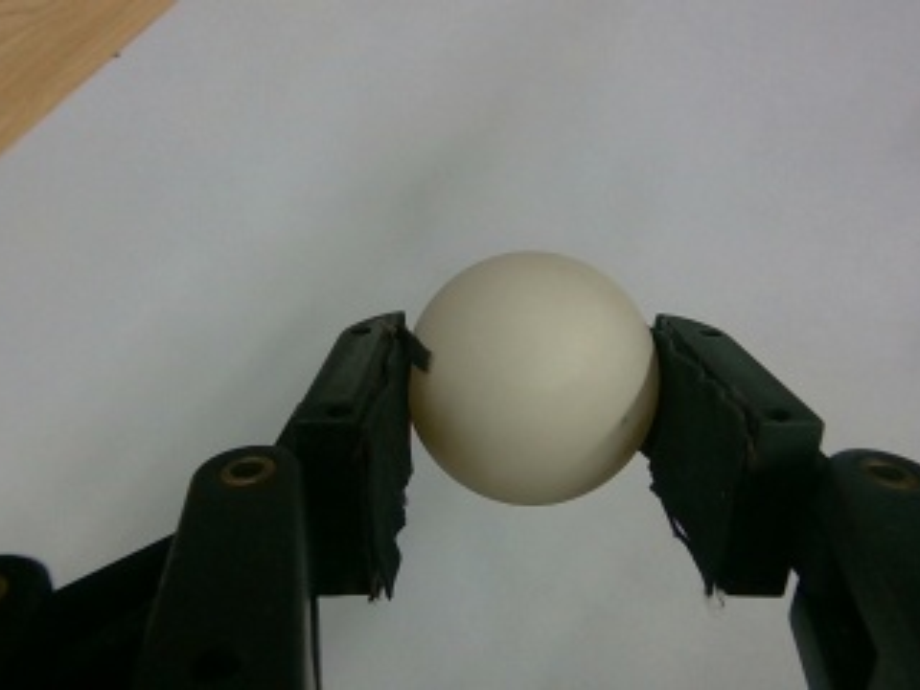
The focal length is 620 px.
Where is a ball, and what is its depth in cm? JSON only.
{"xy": [533, 378], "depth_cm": 8.0}
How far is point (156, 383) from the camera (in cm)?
23.6
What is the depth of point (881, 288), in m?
0.253
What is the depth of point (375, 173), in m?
0.263
